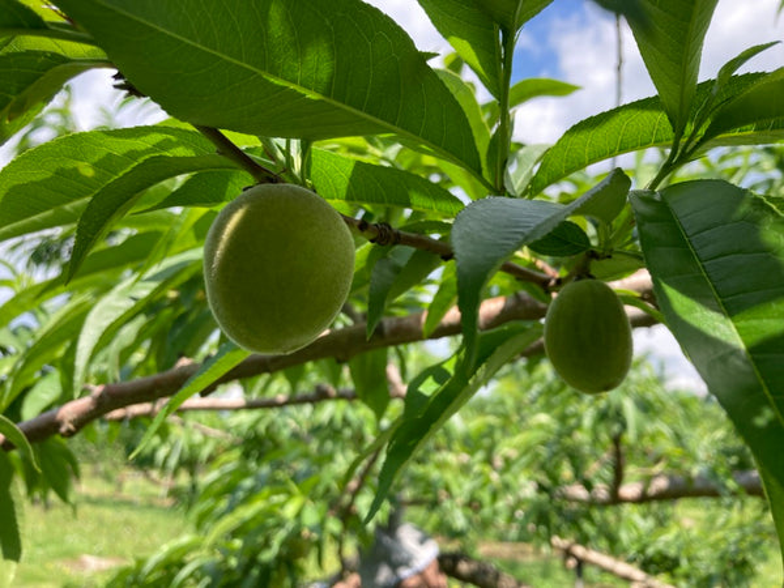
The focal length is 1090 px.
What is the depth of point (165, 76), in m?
0.214
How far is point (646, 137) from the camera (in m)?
0.278
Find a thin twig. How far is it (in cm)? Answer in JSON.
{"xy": [238, 156], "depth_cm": 25.1}
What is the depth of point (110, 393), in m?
0.414
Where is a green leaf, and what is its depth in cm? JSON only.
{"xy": [633, 133], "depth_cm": 27.9}
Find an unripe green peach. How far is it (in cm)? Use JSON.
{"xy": [277, 267], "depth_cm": 25.3}
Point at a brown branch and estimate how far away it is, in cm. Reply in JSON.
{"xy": [234, 404], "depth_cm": 55.4}
